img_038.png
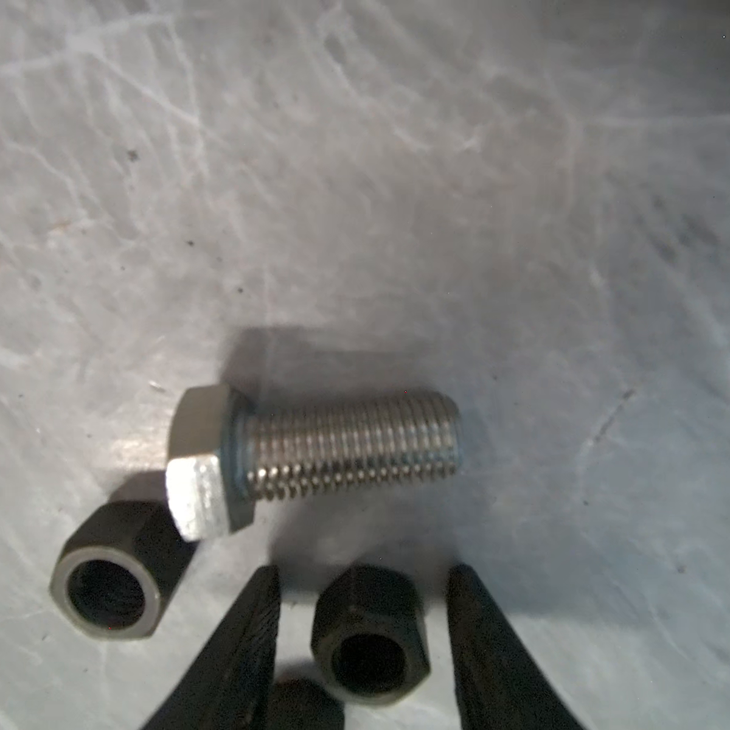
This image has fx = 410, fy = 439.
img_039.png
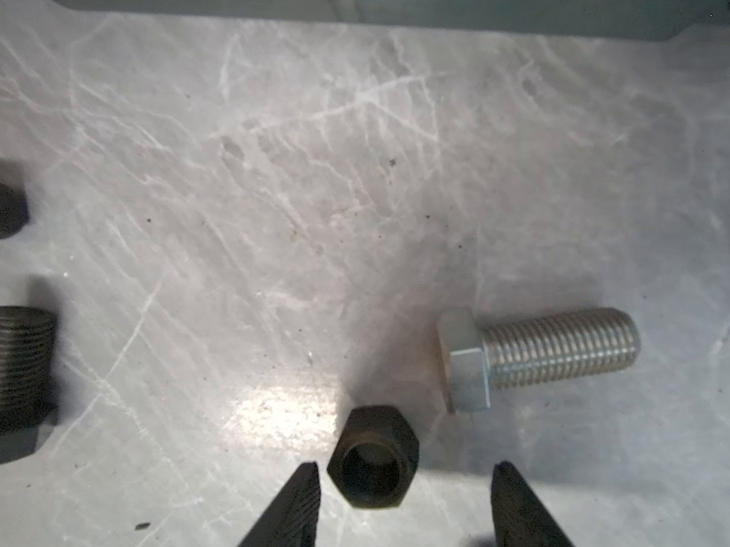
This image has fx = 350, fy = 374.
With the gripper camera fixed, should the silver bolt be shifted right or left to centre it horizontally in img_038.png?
right
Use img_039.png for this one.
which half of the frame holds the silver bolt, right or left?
right
